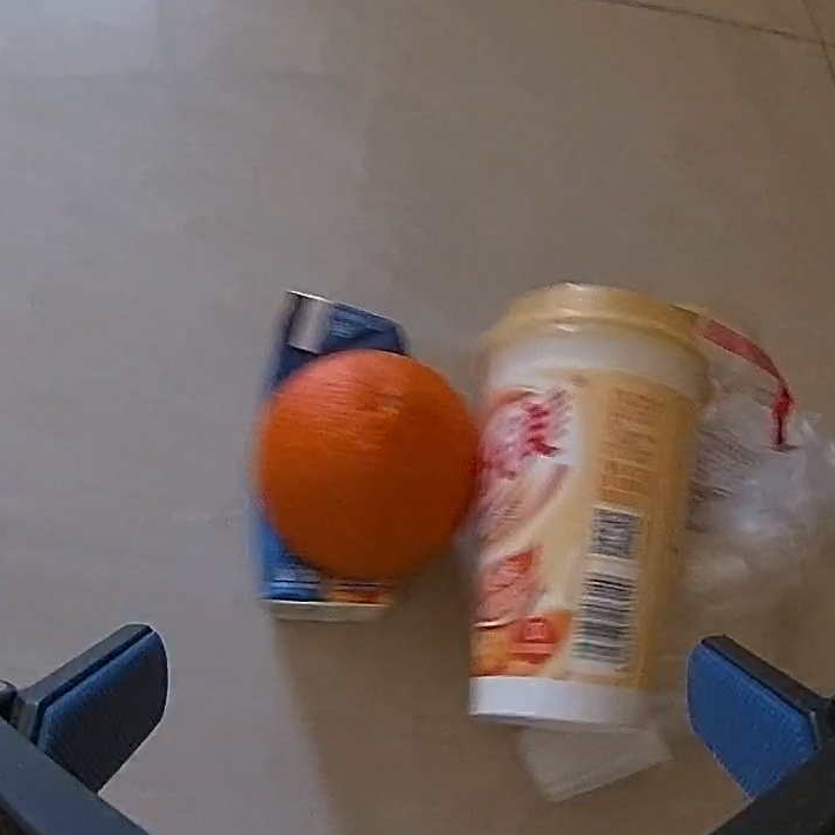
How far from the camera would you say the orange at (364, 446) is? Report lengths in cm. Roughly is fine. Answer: 26
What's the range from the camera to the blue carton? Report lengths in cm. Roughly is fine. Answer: 30
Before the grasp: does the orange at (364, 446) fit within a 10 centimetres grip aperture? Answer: yes
